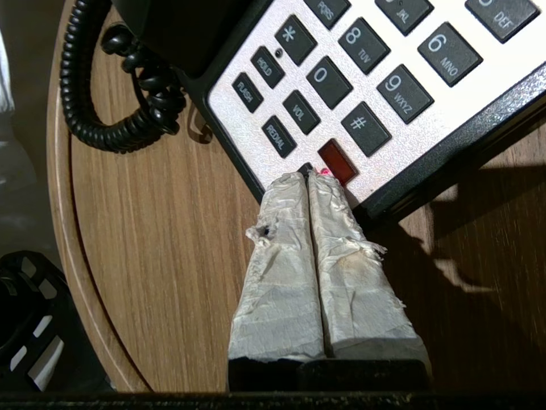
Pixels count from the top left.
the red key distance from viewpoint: 12.2 centimeters.
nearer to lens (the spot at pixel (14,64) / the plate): Not in frame.
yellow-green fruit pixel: Not found.
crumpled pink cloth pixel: No crumpled pink cloth in this image.
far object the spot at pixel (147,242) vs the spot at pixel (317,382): The spot at pixel (147,242).
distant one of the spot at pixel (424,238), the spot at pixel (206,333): The spot at pixel (206,333).
